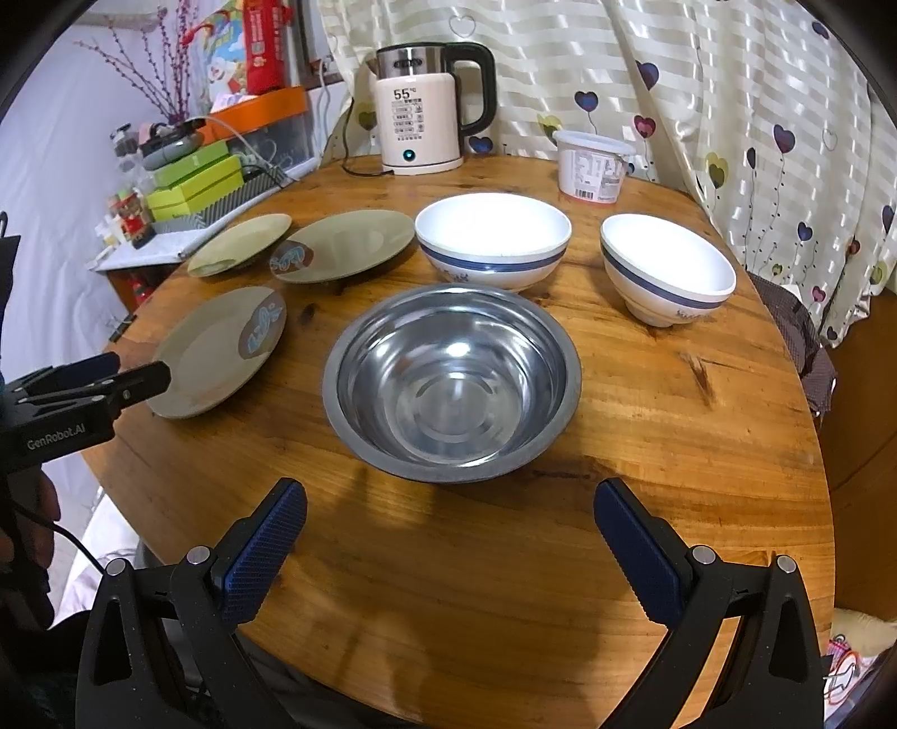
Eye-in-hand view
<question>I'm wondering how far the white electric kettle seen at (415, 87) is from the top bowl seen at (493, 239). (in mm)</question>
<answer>360 millimetres</answer>
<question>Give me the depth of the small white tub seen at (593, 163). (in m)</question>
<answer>0.345 metres</answer>
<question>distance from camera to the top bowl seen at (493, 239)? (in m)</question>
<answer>0.259 metres</answer>
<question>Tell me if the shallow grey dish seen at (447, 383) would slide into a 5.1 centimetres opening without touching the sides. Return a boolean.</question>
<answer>false</answer>
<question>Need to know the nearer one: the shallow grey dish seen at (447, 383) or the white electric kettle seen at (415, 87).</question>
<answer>the shallow grey dish</answer>
